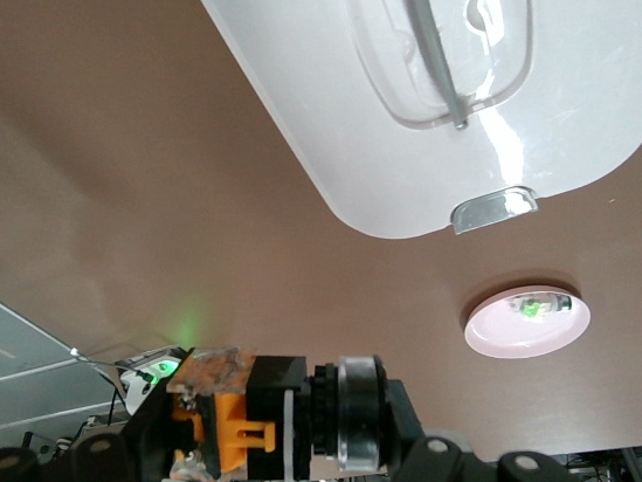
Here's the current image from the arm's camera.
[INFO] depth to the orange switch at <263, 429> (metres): 0.13
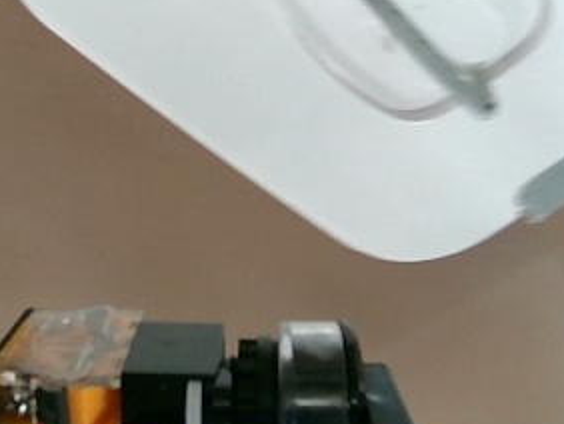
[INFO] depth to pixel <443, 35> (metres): 0.35
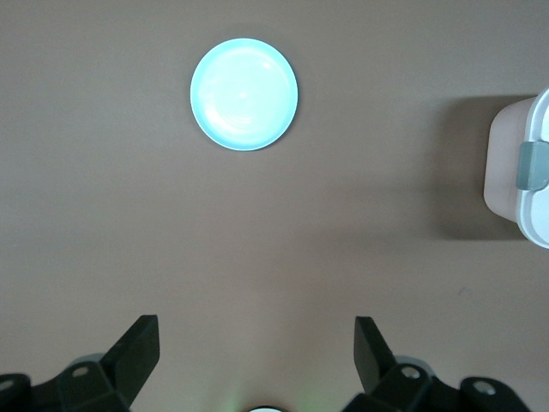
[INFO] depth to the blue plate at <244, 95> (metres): 0.58
